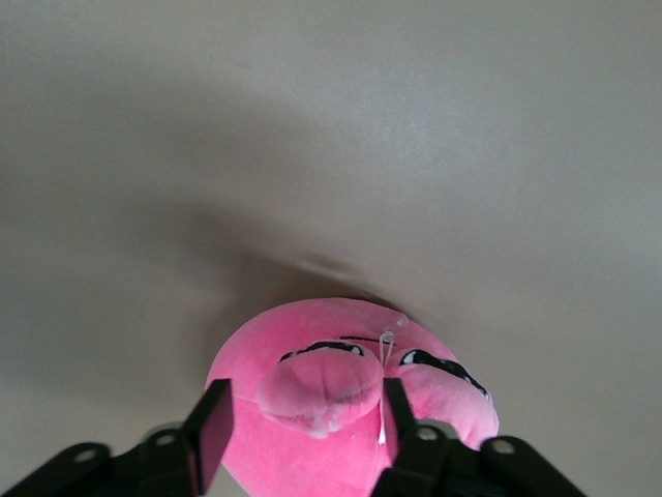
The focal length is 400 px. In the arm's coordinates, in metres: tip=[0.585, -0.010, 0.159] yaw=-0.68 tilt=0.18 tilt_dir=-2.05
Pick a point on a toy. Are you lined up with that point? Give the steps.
Toy: at (306, 364)
Spot straight below the gripper: (307, 396)
Gap right in the picture ≈ 0.000 m
Gap up in the picture ≈ 0.008 m
Picture right, in the arm's axes = (cos(yaw), sin(yaw)) = (cos(-0.68), sin(-0.68)) = (0.778, -0.629)
Picture up, in the arm's axes = (-sin(yaw), cos(yaw)) = (0.629, 0.778)
Move = gap right × picture right + gap up × picture up = 0.000 × (0.778, -0.629) + 0.008 × (0.629, 0.778) = (0.005, 0.006) m
Goal = tip + move = (0.585, -0.010) + (0.005, 0.006) = (0.590, -0.004) m
Length of the move = √(0.005² + 0.006²) = 0.008 m
Lined up (within 0.02 m)? 0.008 < 0.02, so yes
